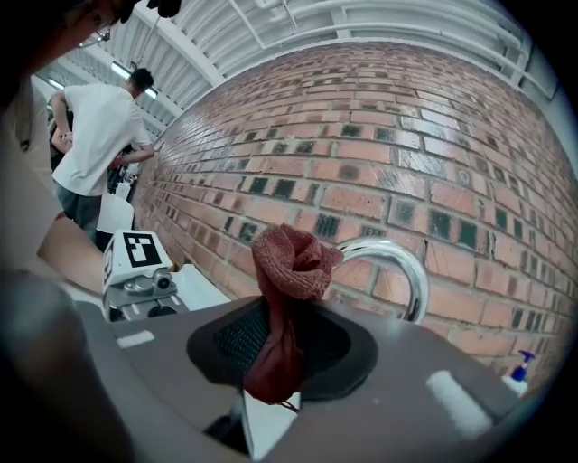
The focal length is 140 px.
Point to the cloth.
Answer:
(287,270)

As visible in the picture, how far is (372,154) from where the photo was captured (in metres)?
0.238

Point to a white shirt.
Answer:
(97, 136)

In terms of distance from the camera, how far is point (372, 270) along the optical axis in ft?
0.650

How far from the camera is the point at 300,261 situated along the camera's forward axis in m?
0.092

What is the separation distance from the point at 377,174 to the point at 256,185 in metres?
0.278

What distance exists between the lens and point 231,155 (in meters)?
0.431

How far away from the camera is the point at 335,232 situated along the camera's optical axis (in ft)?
0.780

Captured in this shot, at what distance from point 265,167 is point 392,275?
1.213 feet

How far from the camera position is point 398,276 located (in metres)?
0.178

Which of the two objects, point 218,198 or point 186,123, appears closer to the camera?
point 218,198

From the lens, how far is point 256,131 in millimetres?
413

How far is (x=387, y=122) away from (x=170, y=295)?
0.555 metres

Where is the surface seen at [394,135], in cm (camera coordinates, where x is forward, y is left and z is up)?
(22.5, -23.9, 21.2)

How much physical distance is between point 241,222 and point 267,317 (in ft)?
0.896

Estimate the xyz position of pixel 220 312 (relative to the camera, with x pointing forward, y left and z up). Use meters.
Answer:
(0.070, 0.041, -0.050)

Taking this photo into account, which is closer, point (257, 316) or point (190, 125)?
point (257, 316)

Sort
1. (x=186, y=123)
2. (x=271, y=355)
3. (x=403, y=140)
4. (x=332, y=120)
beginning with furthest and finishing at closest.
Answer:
(x=186, y=123) → (x=332, y=120) → (x=403, y=140) → (x=271, y=355)

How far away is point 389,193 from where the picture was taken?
212 mm
